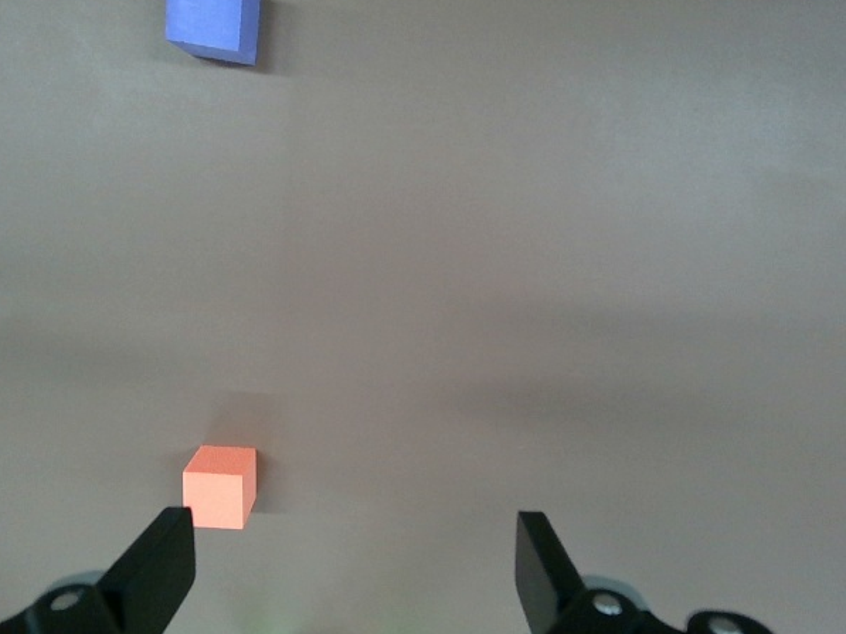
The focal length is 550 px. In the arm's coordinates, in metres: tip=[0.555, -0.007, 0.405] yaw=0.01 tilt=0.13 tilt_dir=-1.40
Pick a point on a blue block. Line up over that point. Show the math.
Blue block: pixel (211, 13)
Where the gripper would land: (372, 284)
Error right in the picture ≈ -0.124 m
Error up in the picture ≈ 0.236 m
Picture right, in the arm's axes = (cos(yaw), sin(yaw)) = (cos(0.01), sin(0.01)) = (1.000, 0.010)
Picture up, in the arm's axes = (-sin(yaw), cos(yaw)) = (-0.010, 1.000)
Move = error right × picture right + error up × picture up = -0.124 × (1.000, 0.010) + 0.236 × (-0.010, 1.000) = (-0.126, 0.235) m
Goal = tip + move = (0.555, -0.007) + (-0.126, 0.235) = (0.429, 0.228) m
Distance to move = √((-0.126)² + 0.235²) = 0.267 m
Lined up already (within 0.02 m)? 0.267 ≥ 0.02, so no
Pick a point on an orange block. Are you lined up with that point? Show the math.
Orange block: pixel (220, 474)
Where the gripper would land: (372, 284)
Error right in the picture ≈ -0.158 m
Error up in the picture ≈ -0.181 m
Picture right, in the arm's axes = (cos(yaw), sin(yaw)) = (cos(0.01), sin(0.01)) = (1.000, 0.010)
Picture up, in the arm's axes = (-sin(yaw), cos(yaw)) = (-0.010, 1.000)
Move = error right × picture right + error up × picture up = -0.158 × (1.000, 0.010) + (-0.181) × (-0.010, 1.000) = (-0.156, -0.183) m
Goal = tip + move = (0.555, -0.007) + (-0.156, -0.183) = (0.399, -0.190) m
Distance to move = √((-0.156)² + (-0.183)²) = 0.240 m
Lined up (within 0.02 m)? 0.240 ≥ 0.02, so no
